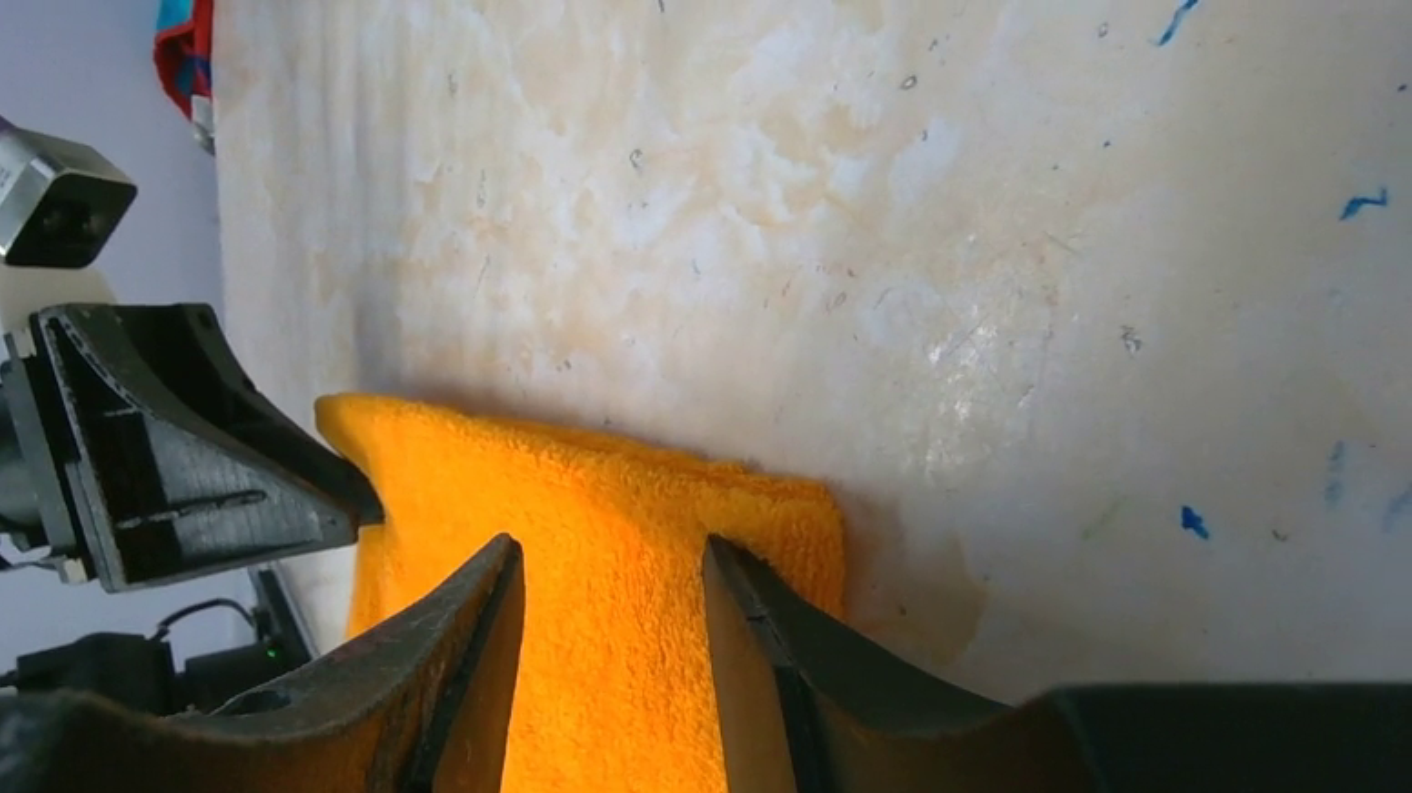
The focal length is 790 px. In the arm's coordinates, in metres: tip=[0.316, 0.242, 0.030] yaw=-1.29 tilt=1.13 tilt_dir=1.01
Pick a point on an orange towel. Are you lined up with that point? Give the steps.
Orange towel: pixel (610, 504)
Going straight down, the gripper lands at: (664, 542)
Offset right in the image: about -0.018 m
Offset up in the image: about 0.004 m
Image right, in the arm's axes = (cos(yaw), sin(yaw)) = (cos(-1.29), sin(-1.29)) = (0.277, -0.961)
Image up, in the arm's axes = (-sin(yaw), cos(yaw)) = (0.961, 0.277)
Move = offset right * image right + offset up * image up = -0.018 * (0.277, -0.961) + 0.004 * (0.961, 0.277) = (-0.001, 0.018) m
Target = tip + move = (0.316, 0.242) + (-0.001, 0.018) = (0.315, 0.260) m
Distance to move = sqrt((-0.001)^2 + 0.018^2) = 0.018 m
Lined up (within 0.02 m)? 0.018 < 0.02, so yes
